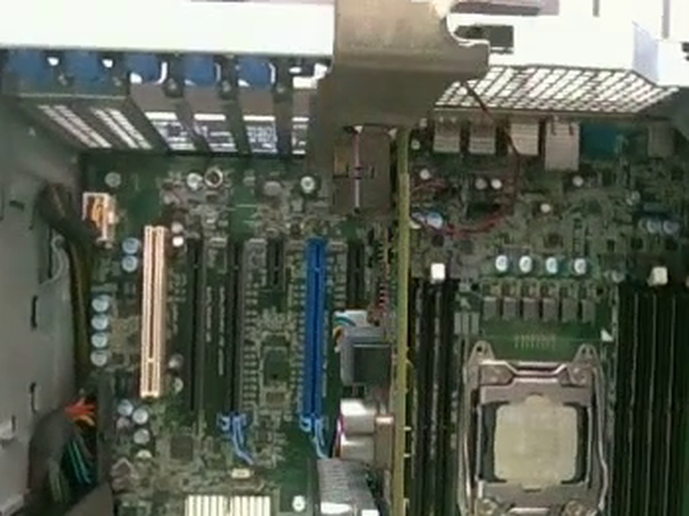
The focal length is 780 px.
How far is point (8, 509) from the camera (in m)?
0.302
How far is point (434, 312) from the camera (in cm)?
40.0
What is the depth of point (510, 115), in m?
0.371
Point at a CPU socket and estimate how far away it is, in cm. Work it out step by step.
Location: (534, 418)
Opposite edges: (461, 439), (603, 439)
Size in the image = 603 − 461 = 142 px
Actual size ≈ 7.4 cm
Distance = focal length × actual size ÷ size in the image = 780 × 7.4 ÷ 142 = 40.6 cm
